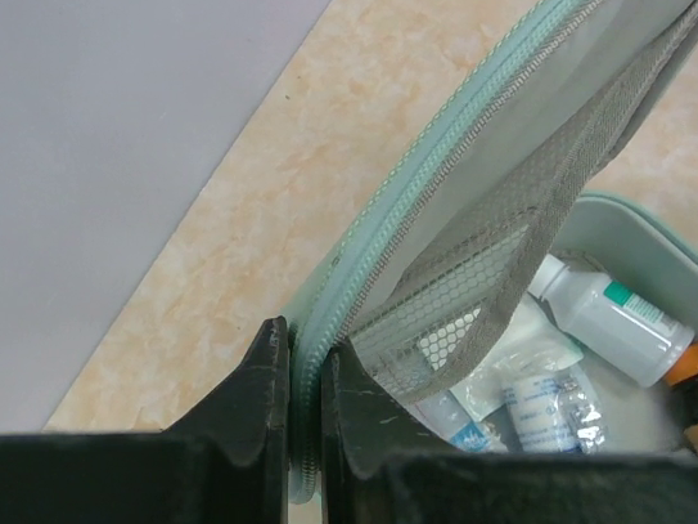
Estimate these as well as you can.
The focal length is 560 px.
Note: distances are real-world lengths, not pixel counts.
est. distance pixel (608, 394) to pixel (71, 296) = 0.384m
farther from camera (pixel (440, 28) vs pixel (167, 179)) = pixel (440, 28)
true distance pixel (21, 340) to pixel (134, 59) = 0.216m
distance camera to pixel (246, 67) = 0.500m
